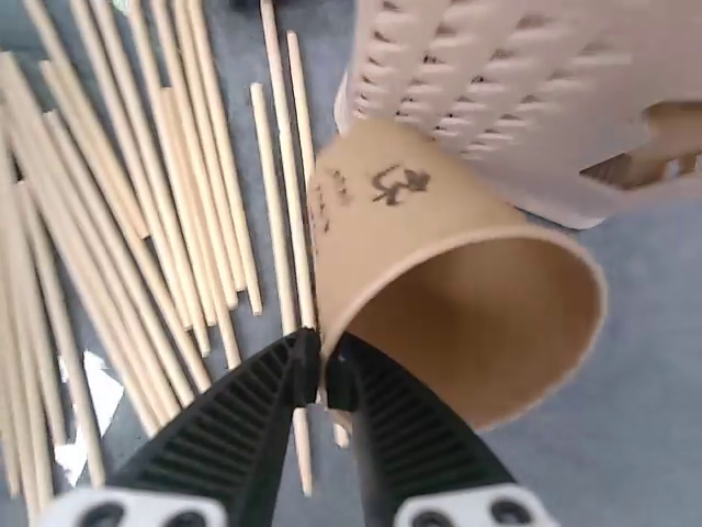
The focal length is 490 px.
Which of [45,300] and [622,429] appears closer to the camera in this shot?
[45,300]

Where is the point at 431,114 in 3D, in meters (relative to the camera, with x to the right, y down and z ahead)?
(0.024, -0.052, 0.174)

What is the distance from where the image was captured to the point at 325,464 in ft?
0.762

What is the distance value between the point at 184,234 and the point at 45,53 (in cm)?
10.4

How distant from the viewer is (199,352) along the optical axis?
0.229 meters

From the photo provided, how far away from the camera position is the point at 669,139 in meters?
0.147

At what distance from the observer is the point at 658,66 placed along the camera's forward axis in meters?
0.116

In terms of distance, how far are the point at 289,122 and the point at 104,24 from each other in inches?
3.66

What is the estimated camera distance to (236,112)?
0.234 metres

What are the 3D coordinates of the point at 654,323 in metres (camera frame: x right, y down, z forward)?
(0.148, 0.030, 0.252)

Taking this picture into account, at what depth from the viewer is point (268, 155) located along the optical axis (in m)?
0.234

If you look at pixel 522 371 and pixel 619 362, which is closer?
pixel 522 371

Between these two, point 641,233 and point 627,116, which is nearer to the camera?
point 627,116

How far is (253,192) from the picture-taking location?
0.233 m

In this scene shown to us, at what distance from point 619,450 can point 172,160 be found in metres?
0.257

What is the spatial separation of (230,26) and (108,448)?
0.661 feet

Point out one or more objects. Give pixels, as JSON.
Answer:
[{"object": "tan paper cup", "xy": [440, 276]}, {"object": "beige perforated plastic basket", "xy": [527, 99]}]

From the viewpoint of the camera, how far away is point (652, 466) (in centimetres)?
24.9
